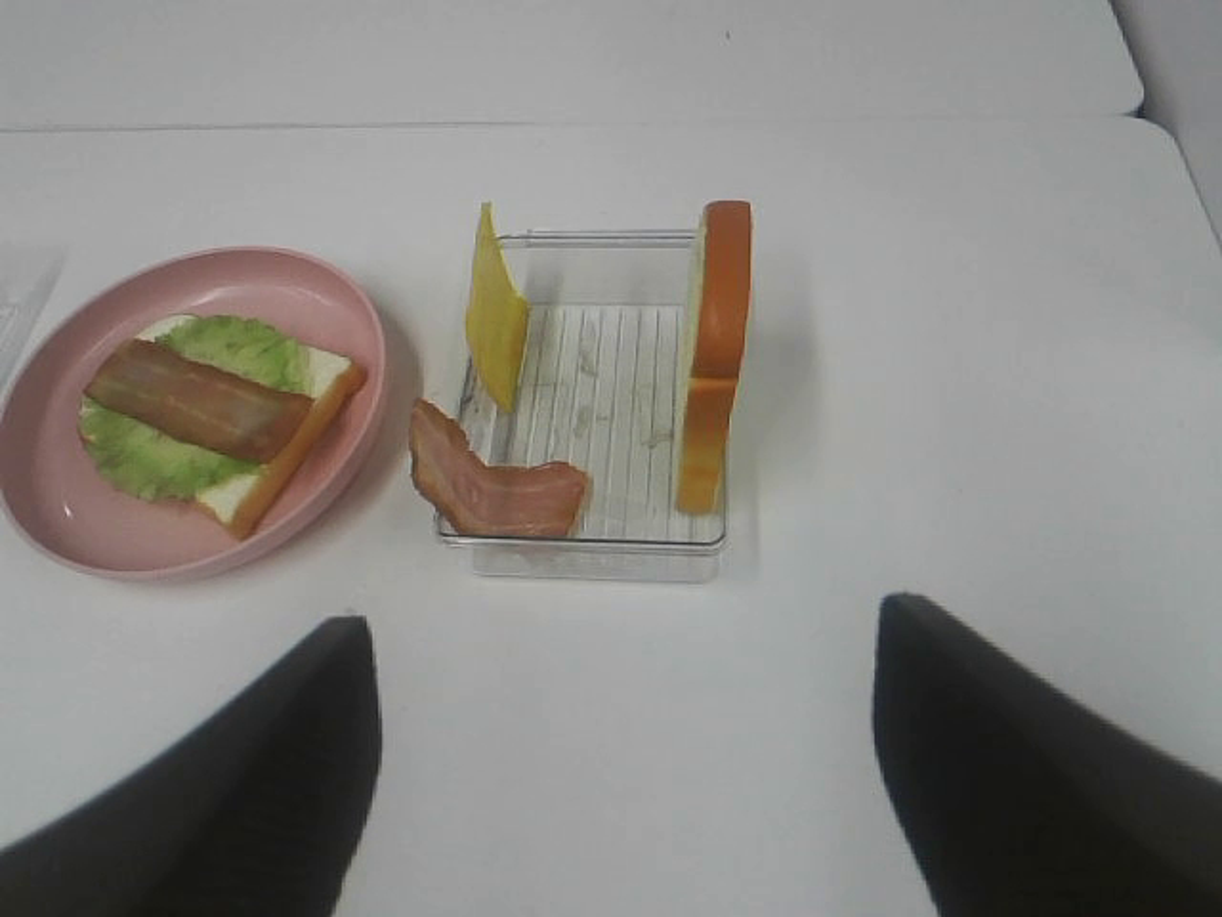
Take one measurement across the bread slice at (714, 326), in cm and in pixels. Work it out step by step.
Real size ≈ 14.7 cm
Opposite edges: (691, 513), (731, 200)
Apparent size = √((731 − 691)² + (513 − 200)²) = 316 px
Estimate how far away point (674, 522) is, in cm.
47.3
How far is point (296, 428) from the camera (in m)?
0.478
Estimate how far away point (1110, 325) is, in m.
0.520
